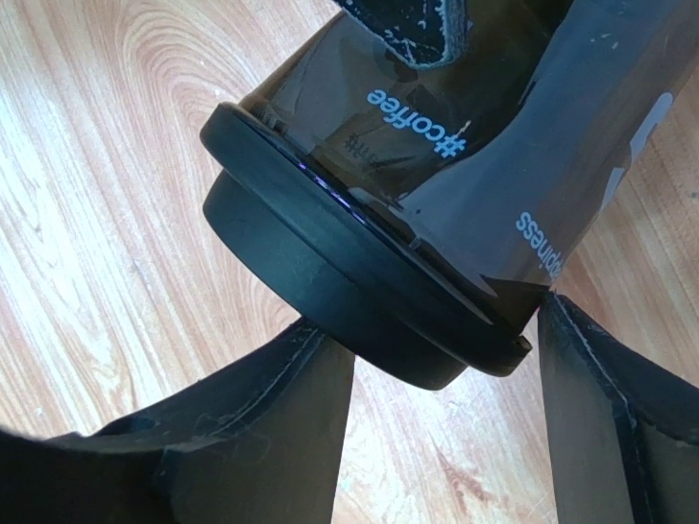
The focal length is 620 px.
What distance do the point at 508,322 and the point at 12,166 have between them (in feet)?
0.765

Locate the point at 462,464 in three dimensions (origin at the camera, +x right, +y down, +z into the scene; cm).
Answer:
(4.0, 7.1, 21.5)

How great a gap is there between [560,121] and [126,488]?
0.311 feet

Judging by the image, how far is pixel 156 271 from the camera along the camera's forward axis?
252mm

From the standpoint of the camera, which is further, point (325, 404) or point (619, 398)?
point (325, 404)

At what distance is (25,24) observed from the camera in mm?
256

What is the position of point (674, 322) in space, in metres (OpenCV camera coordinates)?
(0.100, 0.019, 0.178)

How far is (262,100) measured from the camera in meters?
0.117

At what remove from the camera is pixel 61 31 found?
25.0cm

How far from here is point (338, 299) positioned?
11.1cm

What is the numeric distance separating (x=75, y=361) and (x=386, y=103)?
215 mm

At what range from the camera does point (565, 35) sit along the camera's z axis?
0.114m

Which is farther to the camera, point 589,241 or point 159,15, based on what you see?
point 159,15

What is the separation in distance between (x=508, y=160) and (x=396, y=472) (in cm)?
15.0

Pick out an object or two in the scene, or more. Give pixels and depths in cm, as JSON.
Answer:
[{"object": "takeout coffee", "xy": [472, 137], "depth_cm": 10.9}, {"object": "black lid", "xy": [328, 267], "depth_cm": 10.9}]

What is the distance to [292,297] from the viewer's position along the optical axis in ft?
0.376

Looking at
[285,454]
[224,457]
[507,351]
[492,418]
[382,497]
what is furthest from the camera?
[382,497]

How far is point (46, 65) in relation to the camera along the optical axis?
25.6cm
